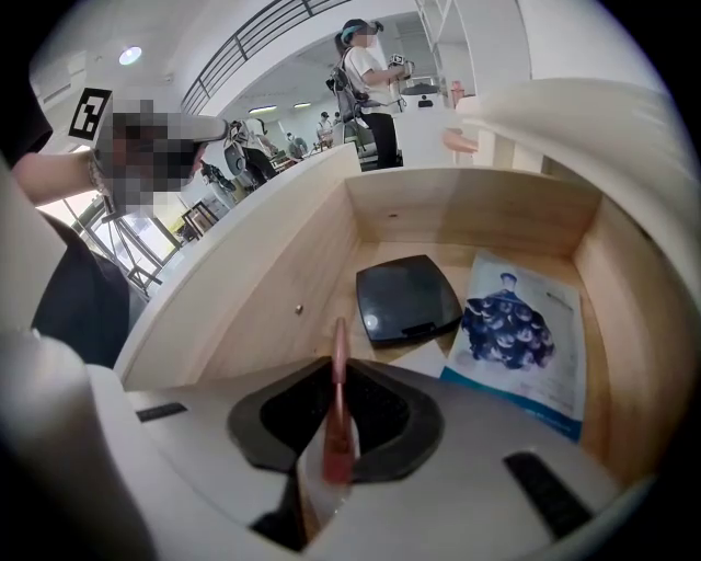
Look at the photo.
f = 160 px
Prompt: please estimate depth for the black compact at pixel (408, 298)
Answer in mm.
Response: 110 millimeters.

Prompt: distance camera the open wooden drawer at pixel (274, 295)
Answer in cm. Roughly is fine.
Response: 8 centimeters.

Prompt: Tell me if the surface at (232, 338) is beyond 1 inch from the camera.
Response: Yes.

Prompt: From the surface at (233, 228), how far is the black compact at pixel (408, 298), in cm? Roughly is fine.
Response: 11 centimeters.

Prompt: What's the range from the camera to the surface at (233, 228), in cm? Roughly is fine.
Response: 7 centimeters.

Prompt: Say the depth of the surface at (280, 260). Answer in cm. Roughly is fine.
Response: 9 centimeters.

